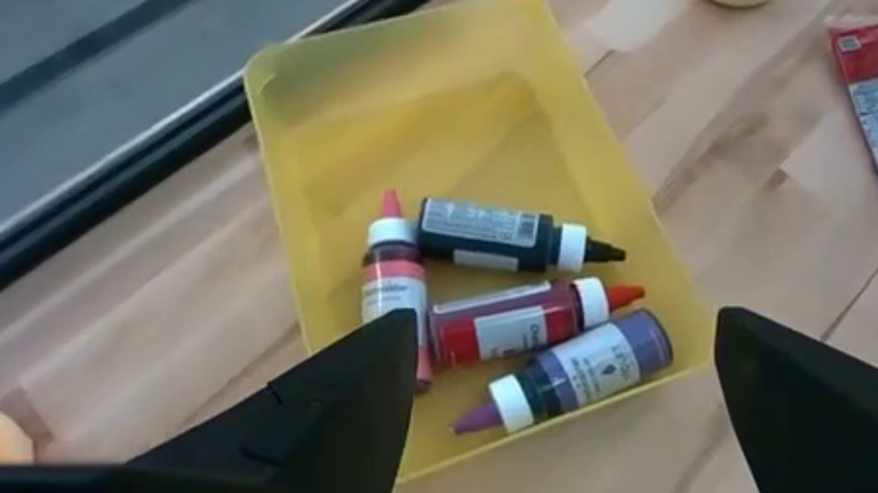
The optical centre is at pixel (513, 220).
camera frame (x right, y down, z forward): where is the small food-colour bottle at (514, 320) relative to the fingertip point, in cm?
Answer: [-0.9, 3.3, 22.0]
